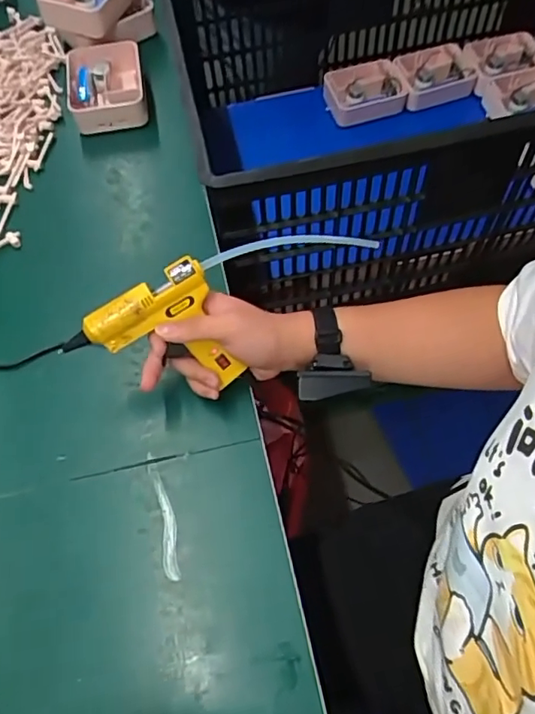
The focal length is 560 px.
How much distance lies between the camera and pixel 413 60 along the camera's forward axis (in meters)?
0.994

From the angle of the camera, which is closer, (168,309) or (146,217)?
(168,309)

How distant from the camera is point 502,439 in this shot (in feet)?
1.244

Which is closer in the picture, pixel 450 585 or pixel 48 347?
pixel 450 585

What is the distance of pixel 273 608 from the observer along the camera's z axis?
19.18 inches

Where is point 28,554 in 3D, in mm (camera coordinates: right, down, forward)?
(-227, 188, 531)

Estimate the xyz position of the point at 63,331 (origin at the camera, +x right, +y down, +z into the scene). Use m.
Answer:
(-0.228, -0.028, 0.622)

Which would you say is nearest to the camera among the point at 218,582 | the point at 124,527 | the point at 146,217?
the point at 218,582

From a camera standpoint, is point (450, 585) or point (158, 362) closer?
point (450, 585)

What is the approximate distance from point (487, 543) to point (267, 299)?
22.14 inches

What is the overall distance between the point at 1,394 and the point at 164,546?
240 mm

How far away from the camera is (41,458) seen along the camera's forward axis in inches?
21.60

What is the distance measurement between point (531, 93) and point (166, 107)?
0.634m

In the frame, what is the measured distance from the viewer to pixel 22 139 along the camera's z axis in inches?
28.91

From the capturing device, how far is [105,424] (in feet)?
1.866

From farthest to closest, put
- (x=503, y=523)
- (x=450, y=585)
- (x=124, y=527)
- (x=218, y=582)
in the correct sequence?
(x=124, y=527), (x=218, y=582), (x=450, y=585), (x=503, y=523)

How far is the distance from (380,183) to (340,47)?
1.591 feet

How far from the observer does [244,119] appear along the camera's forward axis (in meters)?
1.019

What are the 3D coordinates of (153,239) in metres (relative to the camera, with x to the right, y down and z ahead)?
(-0.139, -0.144, 0.681)

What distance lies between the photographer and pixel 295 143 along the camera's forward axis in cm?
105.1

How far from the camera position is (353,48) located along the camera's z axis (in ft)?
3.279

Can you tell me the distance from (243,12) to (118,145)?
1.205ft

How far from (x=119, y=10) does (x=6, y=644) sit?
2.663 feet
